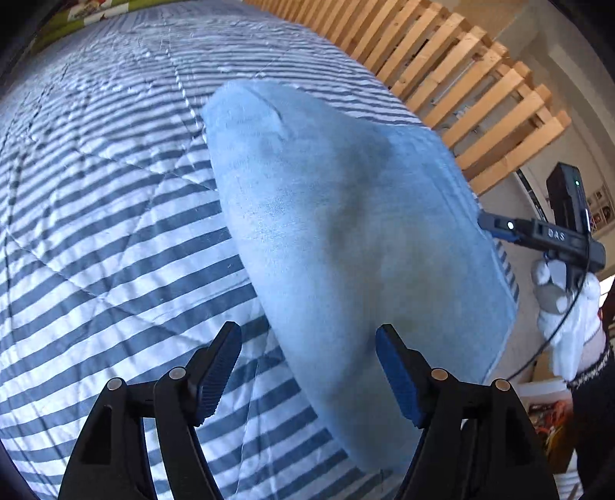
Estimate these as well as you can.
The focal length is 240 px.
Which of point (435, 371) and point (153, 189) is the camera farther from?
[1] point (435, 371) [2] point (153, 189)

2

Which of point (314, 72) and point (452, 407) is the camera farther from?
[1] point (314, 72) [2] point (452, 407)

1

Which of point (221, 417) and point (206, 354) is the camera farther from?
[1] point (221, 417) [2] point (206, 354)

1

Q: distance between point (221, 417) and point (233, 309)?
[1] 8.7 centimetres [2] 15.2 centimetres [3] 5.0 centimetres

1

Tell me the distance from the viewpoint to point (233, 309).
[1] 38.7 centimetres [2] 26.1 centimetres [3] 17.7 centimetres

3

